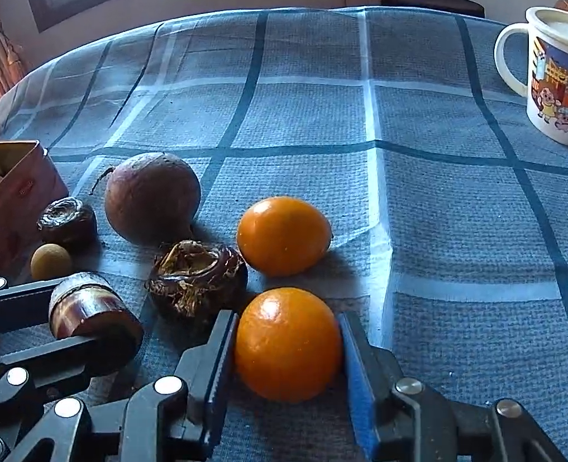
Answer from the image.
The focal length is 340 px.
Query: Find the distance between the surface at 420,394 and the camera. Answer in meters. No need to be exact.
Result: Approx. 0.07 m
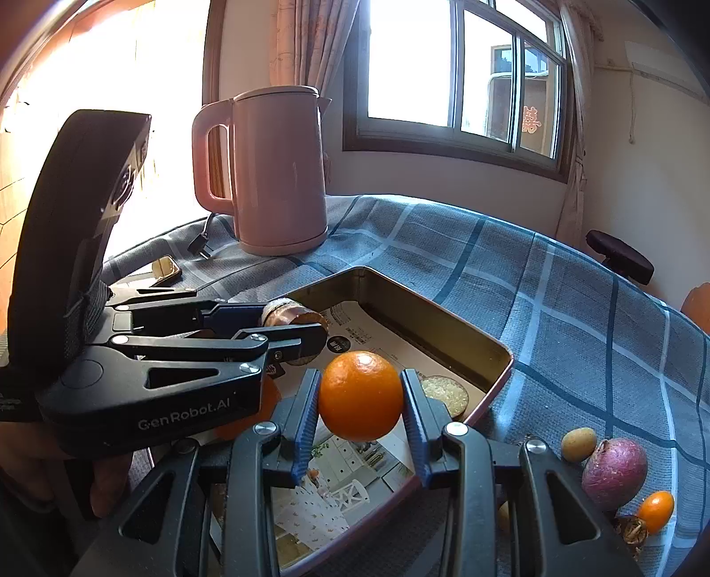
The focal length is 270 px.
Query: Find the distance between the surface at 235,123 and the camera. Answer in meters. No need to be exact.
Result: Approx. 0.27 m
